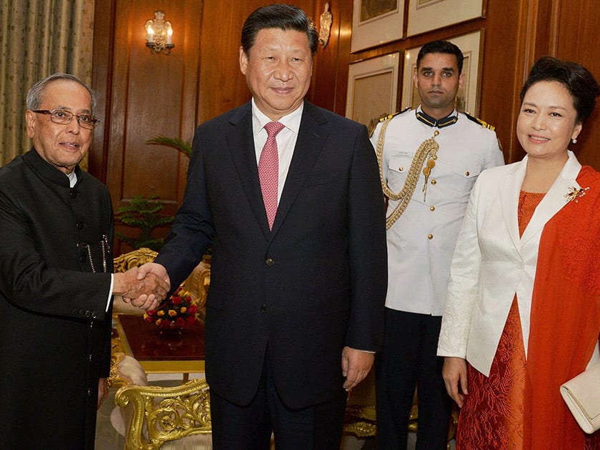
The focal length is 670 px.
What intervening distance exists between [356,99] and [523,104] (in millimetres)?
3376

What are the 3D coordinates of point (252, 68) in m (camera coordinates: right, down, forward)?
(-0.14, -0.46, 1.97)

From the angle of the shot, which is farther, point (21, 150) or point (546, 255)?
point (21, 150)

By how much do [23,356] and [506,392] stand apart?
4.39 ft

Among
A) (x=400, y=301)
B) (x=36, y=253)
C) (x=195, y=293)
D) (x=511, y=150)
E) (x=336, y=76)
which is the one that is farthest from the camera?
(x=336, y=76)

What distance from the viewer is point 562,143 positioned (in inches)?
77.1

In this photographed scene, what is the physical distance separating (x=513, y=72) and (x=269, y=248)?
211cm

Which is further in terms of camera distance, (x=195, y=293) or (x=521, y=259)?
(x=195, y=293)

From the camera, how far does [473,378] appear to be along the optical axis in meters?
2.01

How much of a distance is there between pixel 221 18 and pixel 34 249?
577 centimetres

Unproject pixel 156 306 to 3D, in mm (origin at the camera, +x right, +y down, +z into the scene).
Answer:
(-454, 257, 2108)

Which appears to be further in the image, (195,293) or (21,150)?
(21,150)

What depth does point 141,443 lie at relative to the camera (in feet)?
9.21

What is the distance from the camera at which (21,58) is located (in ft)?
21.2

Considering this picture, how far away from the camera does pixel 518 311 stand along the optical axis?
1884 mm

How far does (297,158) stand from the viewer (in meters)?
1.87

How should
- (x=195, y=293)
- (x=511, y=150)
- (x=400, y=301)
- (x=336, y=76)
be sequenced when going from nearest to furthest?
(x=400, y=301) → (x=511, y=150) → (x=195, y=293) → (x=336, y=76)

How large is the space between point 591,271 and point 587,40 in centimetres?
135

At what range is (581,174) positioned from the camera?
1.92 m

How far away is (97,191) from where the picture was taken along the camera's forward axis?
208 cm

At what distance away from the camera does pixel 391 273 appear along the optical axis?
283 cm

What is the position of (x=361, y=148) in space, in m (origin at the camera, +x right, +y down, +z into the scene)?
(0.18, -0.22, 1.91)

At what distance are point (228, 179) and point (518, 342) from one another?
944mm
